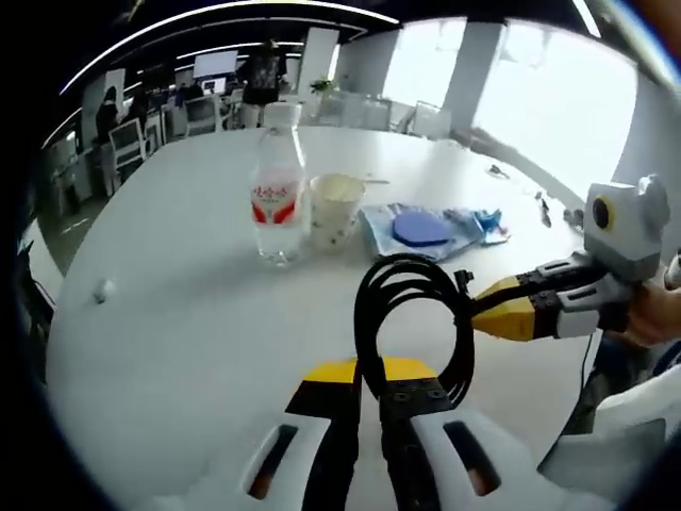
Identify the paper cup and give its position relative to the camera as x, y, z in cm, using the axes x forward, y left, z up. (24.0, 3.0, 5.4)
